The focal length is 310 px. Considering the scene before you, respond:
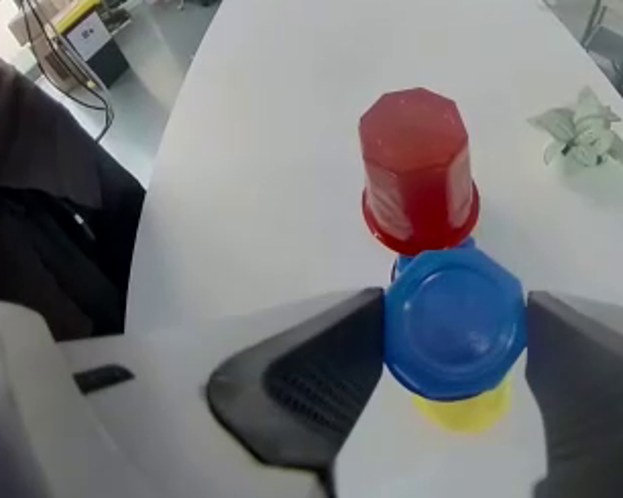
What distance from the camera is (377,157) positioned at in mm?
118

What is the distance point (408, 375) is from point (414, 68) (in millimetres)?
358

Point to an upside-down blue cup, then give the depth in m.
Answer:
(457,320), 0.096 m

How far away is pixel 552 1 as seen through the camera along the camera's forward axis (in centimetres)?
134.3

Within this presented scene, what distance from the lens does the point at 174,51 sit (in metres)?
2.07

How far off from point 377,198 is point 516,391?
18.8 cm

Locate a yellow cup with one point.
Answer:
(469, 405)

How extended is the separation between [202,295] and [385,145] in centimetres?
26.1

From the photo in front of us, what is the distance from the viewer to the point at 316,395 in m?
0.09

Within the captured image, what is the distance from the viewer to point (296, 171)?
33.1cm

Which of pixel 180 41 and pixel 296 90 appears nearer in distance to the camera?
pixel 296 90

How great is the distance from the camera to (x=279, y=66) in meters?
0.40

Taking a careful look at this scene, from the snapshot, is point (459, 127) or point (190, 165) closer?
point (459, 127)

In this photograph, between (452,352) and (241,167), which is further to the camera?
(241,167)

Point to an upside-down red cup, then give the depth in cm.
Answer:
(418, 167), 11.1 cm

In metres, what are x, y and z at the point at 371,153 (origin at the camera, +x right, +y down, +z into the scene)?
(0.023, -0.038, 0.120)

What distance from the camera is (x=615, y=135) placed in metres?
0.15

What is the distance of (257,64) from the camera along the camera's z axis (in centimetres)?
41.8

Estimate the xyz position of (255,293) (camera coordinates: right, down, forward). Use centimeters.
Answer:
(-5.0, 4.0, 30.5)

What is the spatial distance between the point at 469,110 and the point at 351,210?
0.17 m
